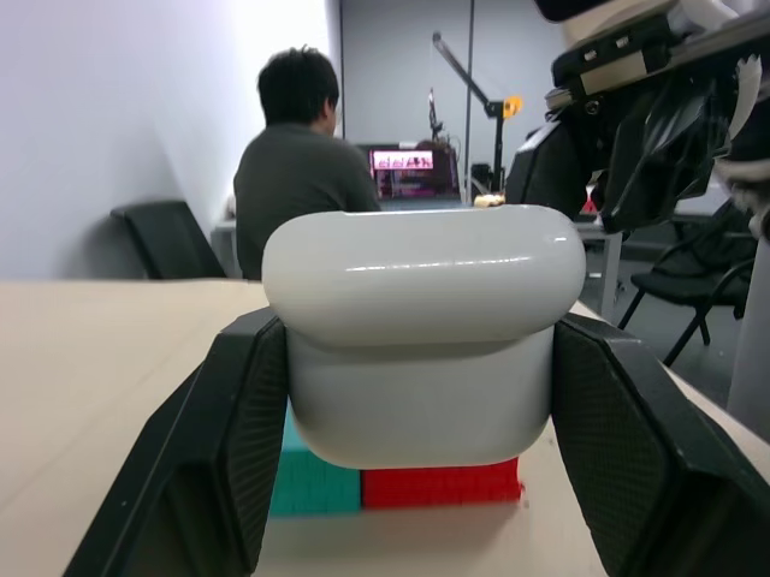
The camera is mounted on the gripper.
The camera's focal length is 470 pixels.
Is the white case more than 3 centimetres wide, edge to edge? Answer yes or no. yes
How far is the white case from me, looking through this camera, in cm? ~7.7 centimetres
